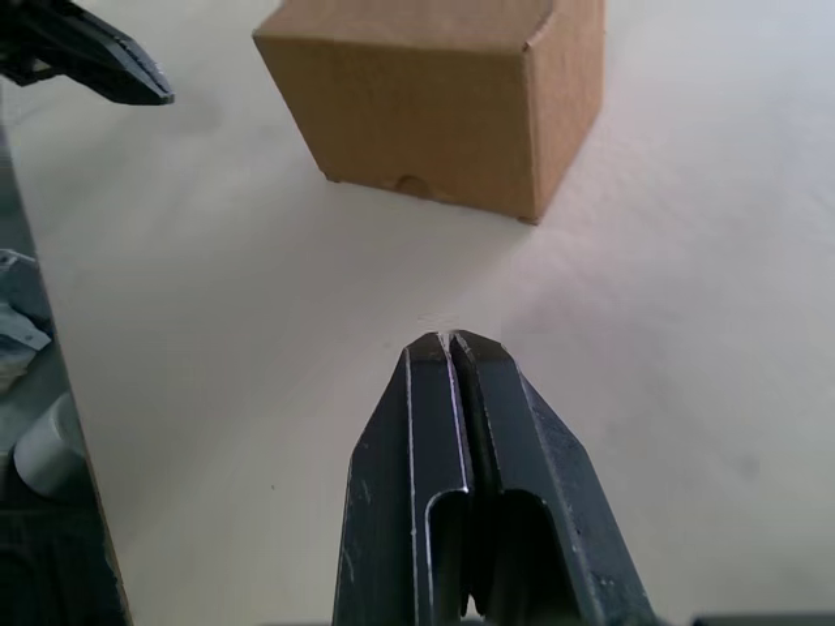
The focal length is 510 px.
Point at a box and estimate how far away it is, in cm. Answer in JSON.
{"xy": [448, 101], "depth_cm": 15.3}
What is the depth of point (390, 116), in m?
0.171
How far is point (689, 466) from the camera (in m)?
0.122
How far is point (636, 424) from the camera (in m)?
0.131
